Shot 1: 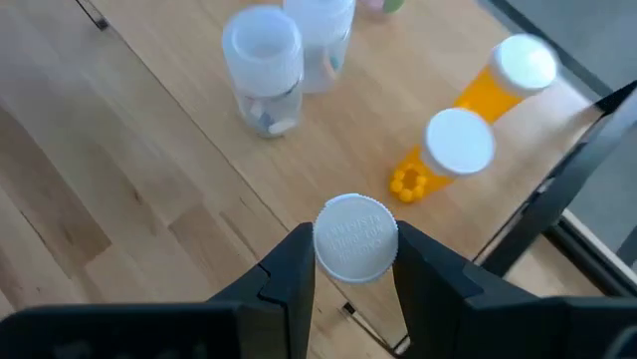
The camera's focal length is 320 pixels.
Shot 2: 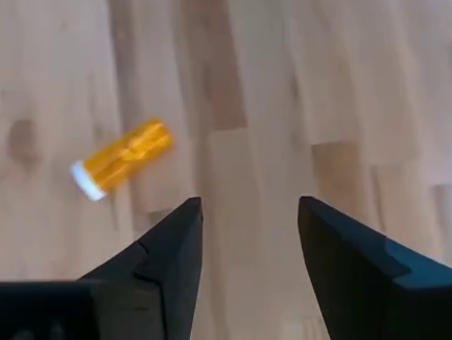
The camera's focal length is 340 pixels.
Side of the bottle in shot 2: left.
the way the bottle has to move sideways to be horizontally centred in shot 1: left.
